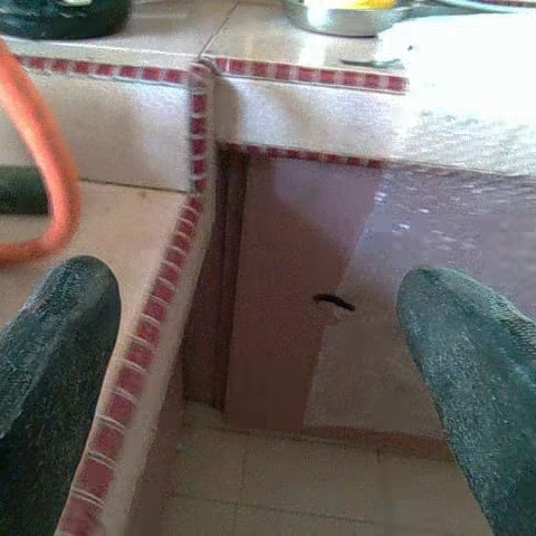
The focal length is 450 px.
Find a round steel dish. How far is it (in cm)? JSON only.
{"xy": [348, 22], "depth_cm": 47.5}
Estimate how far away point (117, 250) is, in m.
0.379
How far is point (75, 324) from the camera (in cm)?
7.5
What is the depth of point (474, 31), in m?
0.449
